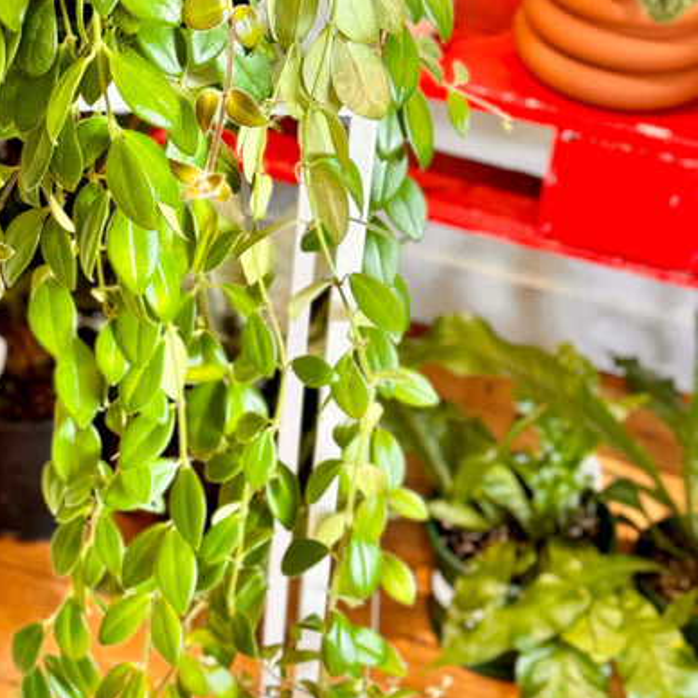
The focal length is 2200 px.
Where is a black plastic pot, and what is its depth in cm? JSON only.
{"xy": [457, 569], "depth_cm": 179.5}
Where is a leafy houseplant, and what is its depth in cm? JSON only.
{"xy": [508, 468], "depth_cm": 181.8}
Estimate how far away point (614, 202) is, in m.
1.654
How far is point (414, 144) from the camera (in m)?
1.273
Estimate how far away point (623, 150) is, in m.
1.635
